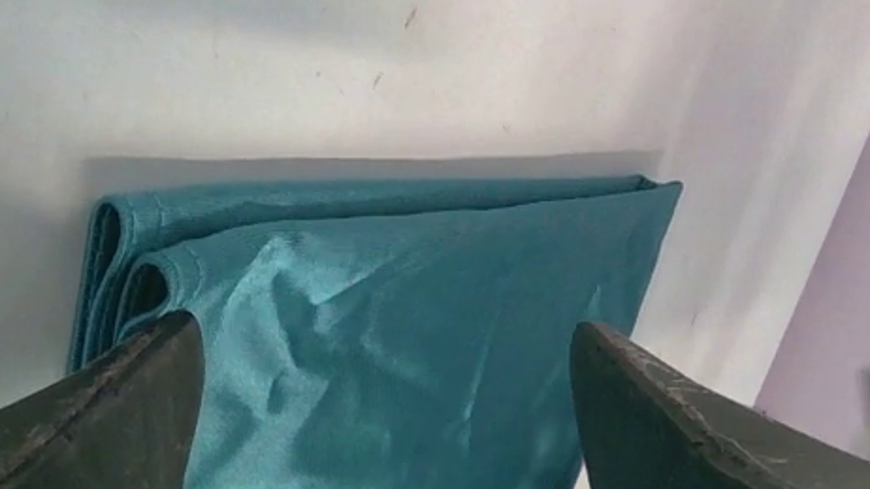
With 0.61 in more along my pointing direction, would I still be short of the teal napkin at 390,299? Yep
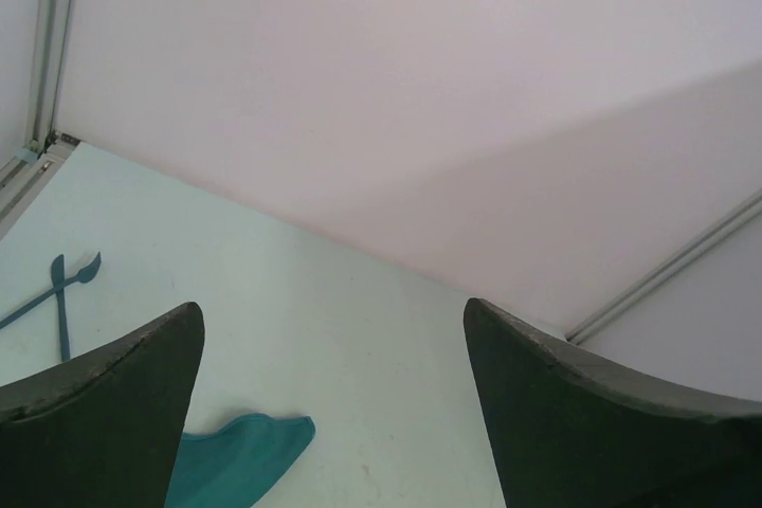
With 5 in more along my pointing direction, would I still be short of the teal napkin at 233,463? Nope
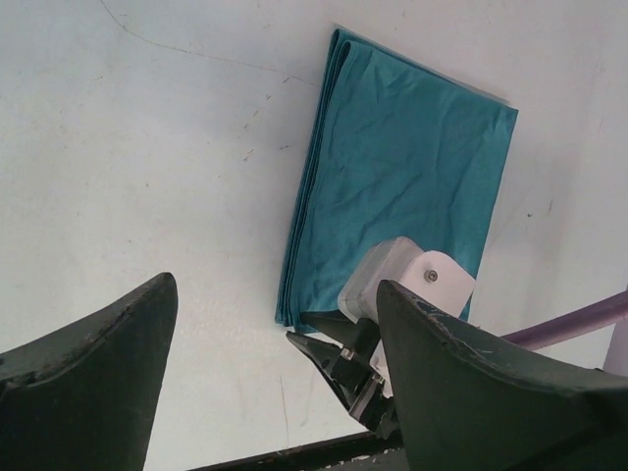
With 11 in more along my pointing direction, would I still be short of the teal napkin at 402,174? Nope
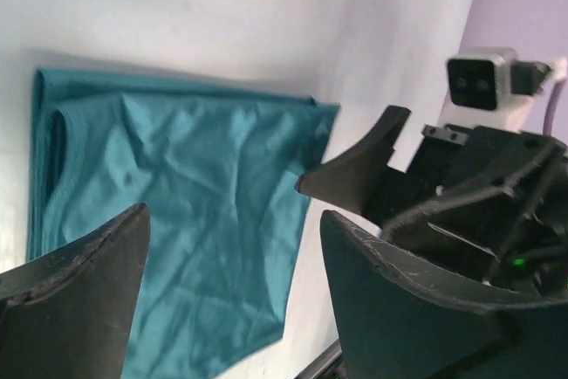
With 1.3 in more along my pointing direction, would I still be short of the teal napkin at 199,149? Yep
